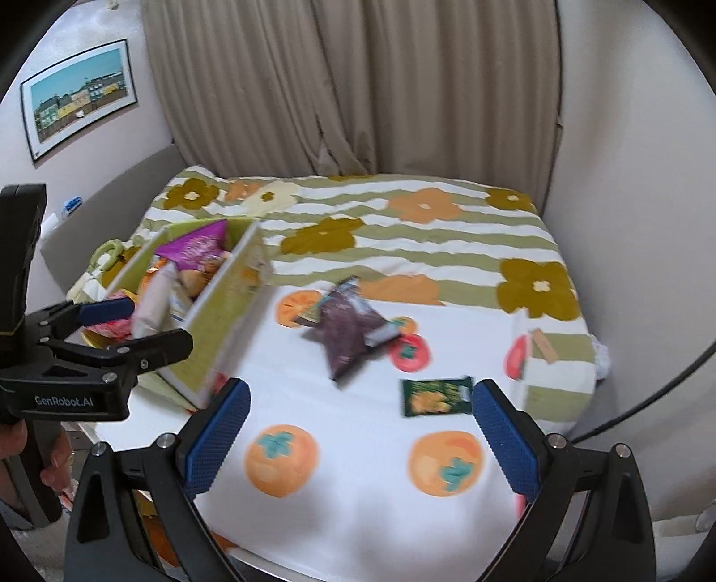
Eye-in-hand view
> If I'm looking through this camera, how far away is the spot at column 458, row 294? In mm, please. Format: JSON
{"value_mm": 578}
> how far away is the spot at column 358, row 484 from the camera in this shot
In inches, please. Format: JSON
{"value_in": 9}
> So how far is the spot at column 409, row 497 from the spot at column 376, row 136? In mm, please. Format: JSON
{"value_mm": 1247}
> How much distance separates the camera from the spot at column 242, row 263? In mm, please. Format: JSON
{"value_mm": 332}
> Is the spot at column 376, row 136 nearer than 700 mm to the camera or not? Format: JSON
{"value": false}
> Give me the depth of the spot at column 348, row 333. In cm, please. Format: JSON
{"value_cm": 29}
